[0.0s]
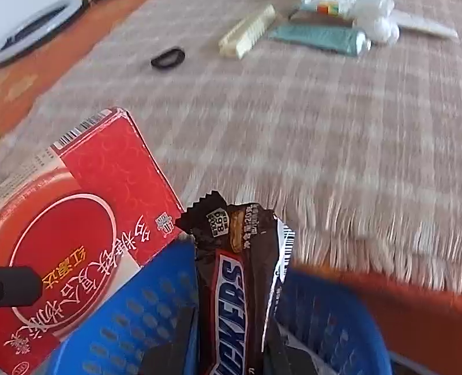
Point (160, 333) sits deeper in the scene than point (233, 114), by 5.2 centimetres.
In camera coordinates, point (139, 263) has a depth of 17.7 centimetres.
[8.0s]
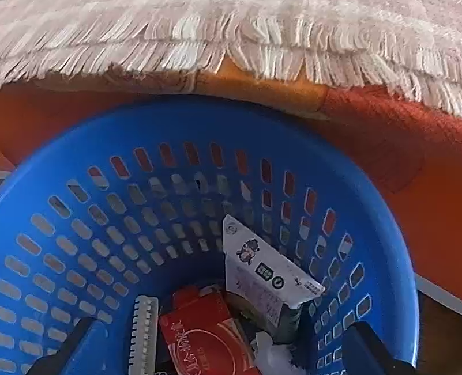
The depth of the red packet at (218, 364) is 32.2 centimetres.
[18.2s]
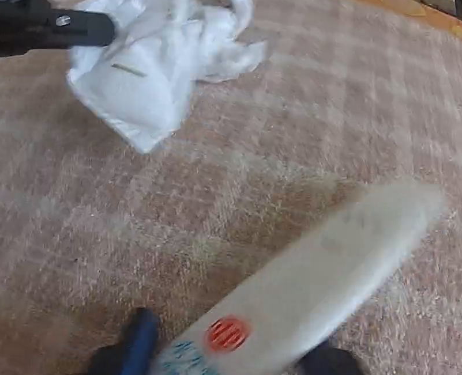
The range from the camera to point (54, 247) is 13.9 centimetres.
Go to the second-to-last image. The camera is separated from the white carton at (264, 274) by 26.5 centimetres.
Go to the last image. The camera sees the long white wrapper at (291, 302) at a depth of 9.9 centimetres.
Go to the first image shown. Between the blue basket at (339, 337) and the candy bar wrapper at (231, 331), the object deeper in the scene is the blue basket.
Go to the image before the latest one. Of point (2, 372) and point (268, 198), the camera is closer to point (2, 372).
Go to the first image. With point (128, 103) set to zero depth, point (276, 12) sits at 7.8 centimetres.
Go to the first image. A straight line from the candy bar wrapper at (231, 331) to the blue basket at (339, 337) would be 19.6 centimetres long.
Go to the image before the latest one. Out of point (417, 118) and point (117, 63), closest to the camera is point (417, 118).
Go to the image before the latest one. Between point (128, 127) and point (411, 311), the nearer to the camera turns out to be point (411, 311).
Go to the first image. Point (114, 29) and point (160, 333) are 43.8 centimetres apart.
